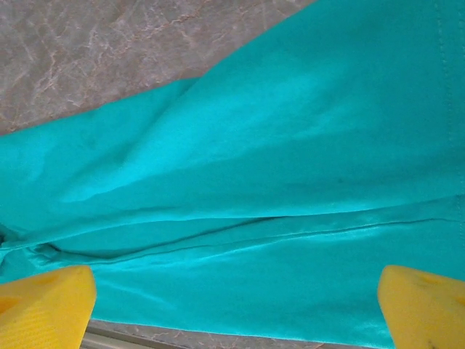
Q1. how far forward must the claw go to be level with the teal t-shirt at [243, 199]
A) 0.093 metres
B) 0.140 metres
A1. A

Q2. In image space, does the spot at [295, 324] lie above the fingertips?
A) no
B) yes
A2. A

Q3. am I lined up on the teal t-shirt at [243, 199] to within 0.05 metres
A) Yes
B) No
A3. A

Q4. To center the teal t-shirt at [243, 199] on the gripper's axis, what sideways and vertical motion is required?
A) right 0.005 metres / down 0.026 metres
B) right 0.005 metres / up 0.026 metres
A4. A

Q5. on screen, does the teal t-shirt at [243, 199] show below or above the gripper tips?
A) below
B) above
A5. B

